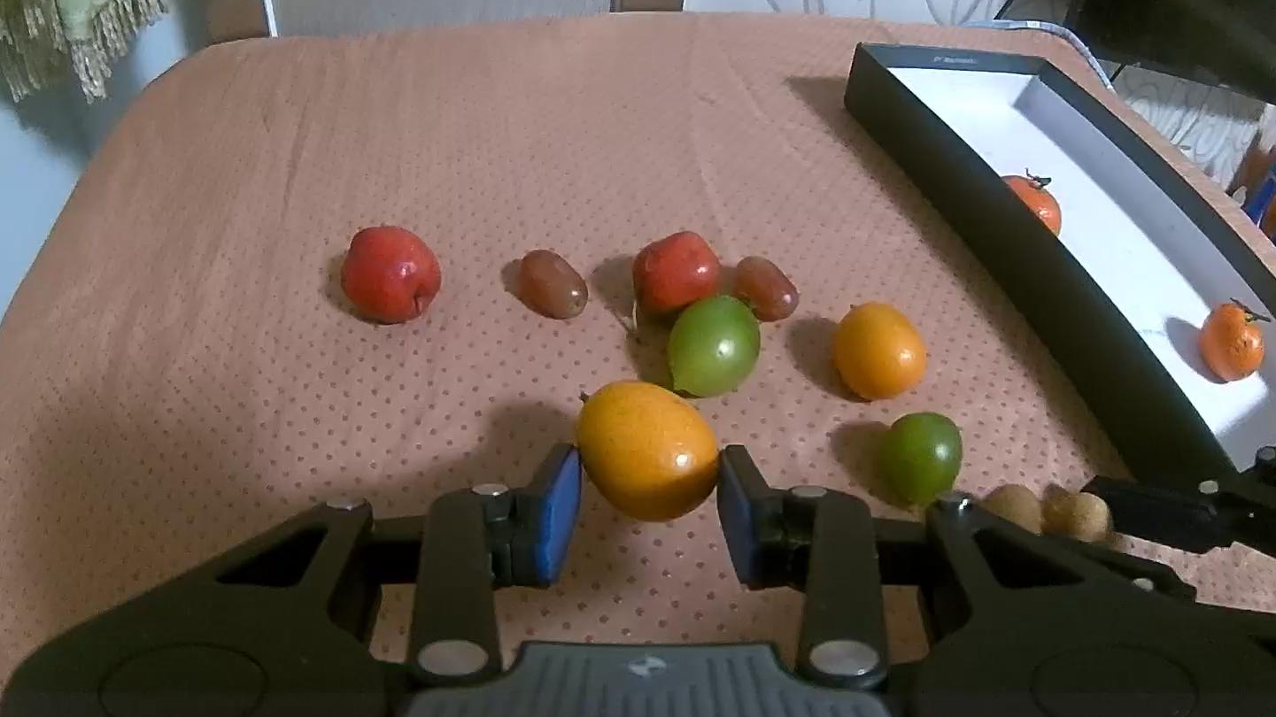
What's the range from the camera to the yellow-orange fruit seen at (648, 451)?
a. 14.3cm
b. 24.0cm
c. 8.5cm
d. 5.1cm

a.

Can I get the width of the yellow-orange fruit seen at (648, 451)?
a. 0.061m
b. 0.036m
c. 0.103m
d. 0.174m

b.

